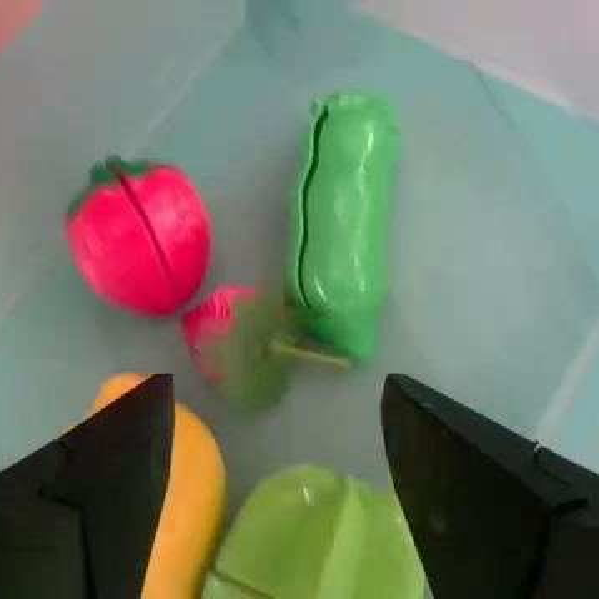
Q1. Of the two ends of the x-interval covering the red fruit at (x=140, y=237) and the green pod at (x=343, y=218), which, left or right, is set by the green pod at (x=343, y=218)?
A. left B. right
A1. B

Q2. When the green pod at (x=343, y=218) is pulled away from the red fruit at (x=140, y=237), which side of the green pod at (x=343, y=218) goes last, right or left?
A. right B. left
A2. B

